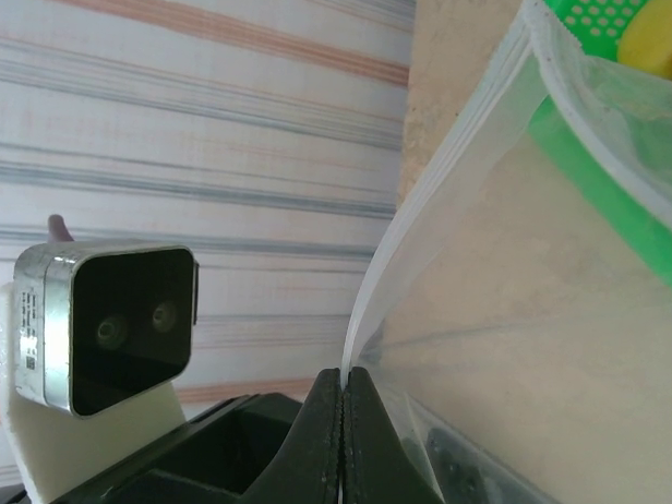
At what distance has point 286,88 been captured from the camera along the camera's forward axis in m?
0.631

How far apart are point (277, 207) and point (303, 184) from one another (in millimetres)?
55

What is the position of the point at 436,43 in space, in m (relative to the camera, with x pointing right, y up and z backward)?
(0.137, 0.284, -0.577)

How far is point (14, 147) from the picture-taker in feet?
1.664

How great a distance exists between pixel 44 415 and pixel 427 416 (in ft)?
1.628

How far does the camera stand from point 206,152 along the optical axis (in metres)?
0.599

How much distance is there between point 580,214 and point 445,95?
25.7cm

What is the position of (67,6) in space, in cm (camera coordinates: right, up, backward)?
(-32.3, 29.5, -50.8)

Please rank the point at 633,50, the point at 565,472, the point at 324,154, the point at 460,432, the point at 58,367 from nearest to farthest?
the point at 58,367
the point at 633,50
the point at 565,472
the point at 460,432
the point at 324,154

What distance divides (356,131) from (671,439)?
21.35 inches

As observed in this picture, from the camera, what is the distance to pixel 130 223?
0.570 meters

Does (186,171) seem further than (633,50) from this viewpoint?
Yes

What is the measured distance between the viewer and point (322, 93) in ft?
2.148

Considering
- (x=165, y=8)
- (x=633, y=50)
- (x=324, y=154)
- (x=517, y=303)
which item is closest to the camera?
(x=633, y=50)

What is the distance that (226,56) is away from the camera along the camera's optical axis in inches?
23.25

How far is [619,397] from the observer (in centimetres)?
34.2

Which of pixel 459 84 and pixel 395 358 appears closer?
pixel 459 84

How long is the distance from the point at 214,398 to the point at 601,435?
504mm

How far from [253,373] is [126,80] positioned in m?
0.453

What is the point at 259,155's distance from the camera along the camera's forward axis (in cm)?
62.9

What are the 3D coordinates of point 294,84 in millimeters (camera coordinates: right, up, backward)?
(-62, 249, -635)

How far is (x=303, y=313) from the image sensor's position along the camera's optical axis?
0.694 metres
